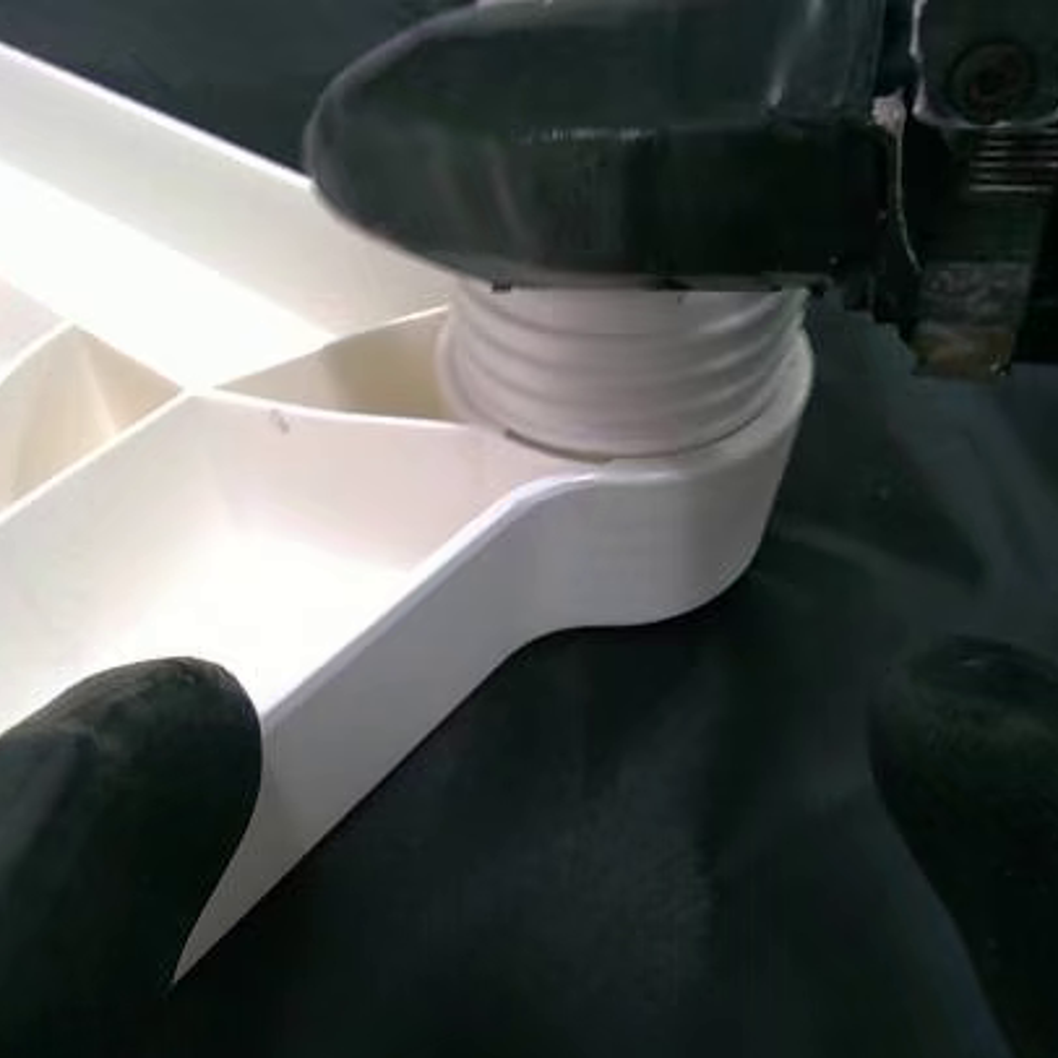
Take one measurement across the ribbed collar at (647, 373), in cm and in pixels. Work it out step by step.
Actual size ≈ 4.8 cm
Edges: (438, 365), (776, 378)
Size in pixels = √((776 − 438)² + (378 − 365)²) = 338 px
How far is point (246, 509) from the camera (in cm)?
17.0
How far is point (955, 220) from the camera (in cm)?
9.5
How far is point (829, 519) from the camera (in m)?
0.196
